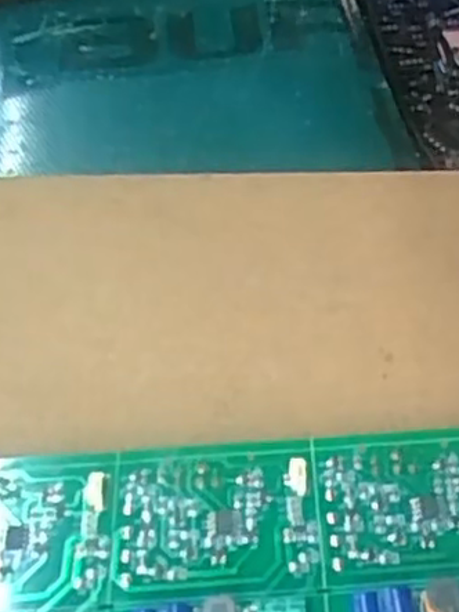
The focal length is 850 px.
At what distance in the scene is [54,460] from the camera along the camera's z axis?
207mm

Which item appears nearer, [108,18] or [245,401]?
[245,401]

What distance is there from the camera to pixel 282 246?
0.852ft

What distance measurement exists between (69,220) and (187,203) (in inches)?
1.44

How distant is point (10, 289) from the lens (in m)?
0.253

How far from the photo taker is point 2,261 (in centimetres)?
26.0

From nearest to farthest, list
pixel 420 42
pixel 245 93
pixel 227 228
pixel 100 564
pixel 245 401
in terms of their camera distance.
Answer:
pixel 100 564 → pixel 245 401 → pixel 227 228 → pixel 245 93 → pixel 420 42

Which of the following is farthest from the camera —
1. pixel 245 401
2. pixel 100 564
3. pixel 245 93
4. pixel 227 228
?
pixel 245 93

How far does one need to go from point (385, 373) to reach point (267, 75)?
134 millimetres

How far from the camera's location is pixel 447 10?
37.01 inches

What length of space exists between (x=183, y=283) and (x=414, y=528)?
99mm

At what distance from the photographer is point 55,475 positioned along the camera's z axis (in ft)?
0.672

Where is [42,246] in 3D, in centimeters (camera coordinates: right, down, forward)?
(-5.6, -1.8, 26.2)

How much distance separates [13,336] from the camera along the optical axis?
24.5 centimetres

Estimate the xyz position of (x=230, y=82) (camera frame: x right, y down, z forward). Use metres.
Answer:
(0.000, -0.083, 0.310)

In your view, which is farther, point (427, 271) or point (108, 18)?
point (108, 18)

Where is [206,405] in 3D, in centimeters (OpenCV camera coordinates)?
(-0.6, 2.6, 22.9)

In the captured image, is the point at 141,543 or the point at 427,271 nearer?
the point at 141,543

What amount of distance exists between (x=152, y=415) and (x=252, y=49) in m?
0.157

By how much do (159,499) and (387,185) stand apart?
128mm

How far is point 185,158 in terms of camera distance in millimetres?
286

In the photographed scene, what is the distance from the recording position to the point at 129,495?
202 mm

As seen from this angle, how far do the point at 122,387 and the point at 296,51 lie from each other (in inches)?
6.03
